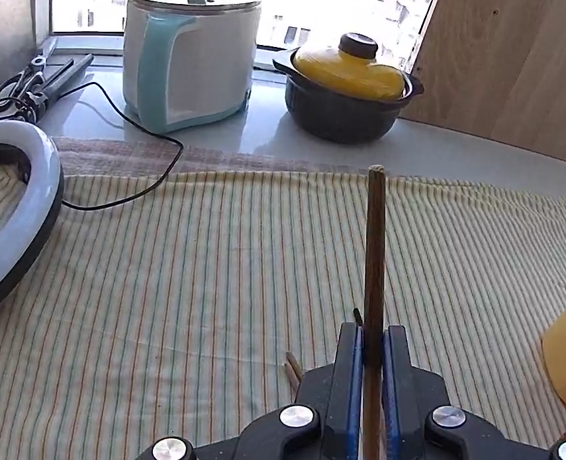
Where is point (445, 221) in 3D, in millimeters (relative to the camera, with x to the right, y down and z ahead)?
(176, -10, 420)

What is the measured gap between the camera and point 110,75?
1.748 feet

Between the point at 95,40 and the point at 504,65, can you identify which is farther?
the point at 95,40

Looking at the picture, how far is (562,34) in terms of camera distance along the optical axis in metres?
0.467

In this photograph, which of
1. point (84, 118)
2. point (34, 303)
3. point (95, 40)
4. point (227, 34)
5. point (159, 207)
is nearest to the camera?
point (34, 303)

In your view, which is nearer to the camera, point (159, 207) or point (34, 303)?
point (34, 303)

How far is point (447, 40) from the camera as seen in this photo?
498 millimetres

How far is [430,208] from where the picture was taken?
0.431 m

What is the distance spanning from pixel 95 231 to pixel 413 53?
475 millimetres

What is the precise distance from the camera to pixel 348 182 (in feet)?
1.437

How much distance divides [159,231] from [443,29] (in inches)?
17.70

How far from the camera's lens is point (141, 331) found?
0.280 metres

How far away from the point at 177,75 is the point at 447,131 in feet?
1.367

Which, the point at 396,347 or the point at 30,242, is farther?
the point at 30,242

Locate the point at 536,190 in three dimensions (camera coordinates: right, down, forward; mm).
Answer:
(375, -62, 524)

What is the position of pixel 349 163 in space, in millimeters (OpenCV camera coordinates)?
(78, -80, 475)

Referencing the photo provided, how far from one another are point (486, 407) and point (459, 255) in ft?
0.542

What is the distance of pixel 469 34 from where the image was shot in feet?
1.603

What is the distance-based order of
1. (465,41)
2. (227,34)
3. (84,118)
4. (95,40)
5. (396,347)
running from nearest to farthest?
(396,347)
(227,34)
(84,118)
(465,41)
(95,40)

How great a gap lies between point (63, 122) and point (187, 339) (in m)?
0.334

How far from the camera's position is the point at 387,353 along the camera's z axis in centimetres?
10.1

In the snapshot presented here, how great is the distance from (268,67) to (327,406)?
0.600m

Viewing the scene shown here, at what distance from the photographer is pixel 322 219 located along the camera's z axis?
393 mm
